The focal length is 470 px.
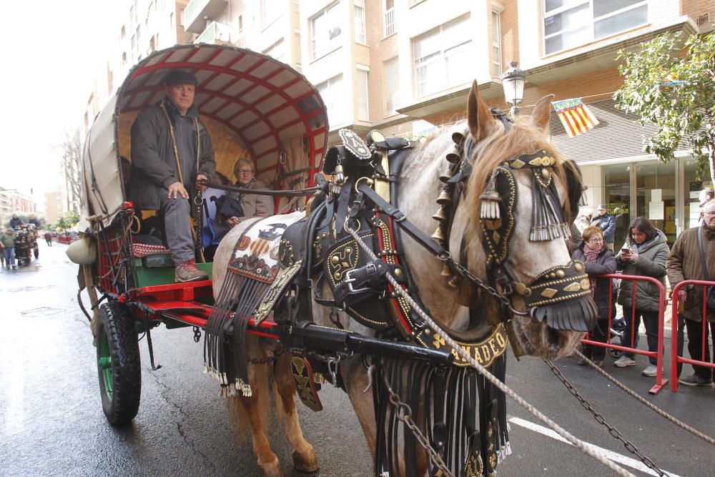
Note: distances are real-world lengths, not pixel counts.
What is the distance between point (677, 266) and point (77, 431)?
6006 millimetres

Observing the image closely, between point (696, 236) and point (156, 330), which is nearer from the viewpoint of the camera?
point (696, 236)

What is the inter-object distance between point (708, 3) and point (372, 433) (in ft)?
36.7

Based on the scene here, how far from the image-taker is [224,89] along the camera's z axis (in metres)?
4.54

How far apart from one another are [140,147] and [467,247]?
9.84 ft

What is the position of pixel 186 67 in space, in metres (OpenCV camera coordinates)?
(-1.44, -1.44, 3.94)

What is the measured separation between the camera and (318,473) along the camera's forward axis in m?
3.27

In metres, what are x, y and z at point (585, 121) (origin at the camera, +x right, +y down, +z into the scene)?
(4.06, -2.08, 8.30)

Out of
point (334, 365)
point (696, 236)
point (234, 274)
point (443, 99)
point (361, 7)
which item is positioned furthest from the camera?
point (361, 7)

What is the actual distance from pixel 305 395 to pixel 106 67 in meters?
53.3

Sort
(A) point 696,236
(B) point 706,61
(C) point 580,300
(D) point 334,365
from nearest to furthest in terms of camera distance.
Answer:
(C) point 580,300, (D) point 334,365, (A) point 696,236, (B) point 706,61

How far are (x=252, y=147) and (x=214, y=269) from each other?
2.16 m

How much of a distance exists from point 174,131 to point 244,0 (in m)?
23.2

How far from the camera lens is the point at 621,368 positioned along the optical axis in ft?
17.4

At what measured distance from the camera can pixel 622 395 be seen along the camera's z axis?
14.7ft

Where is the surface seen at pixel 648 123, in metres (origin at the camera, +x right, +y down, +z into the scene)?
(4.74, -1.87, 7.61)

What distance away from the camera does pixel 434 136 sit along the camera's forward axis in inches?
85.0

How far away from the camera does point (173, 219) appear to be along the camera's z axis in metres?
3.60

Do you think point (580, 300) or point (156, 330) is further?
point (156, 330)

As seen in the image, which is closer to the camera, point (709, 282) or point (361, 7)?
point (709, 282)

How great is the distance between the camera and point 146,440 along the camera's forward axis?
3723mm

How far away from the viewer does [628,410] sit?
4.12 m

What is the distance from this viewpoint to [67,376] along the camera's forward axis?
5.44 m
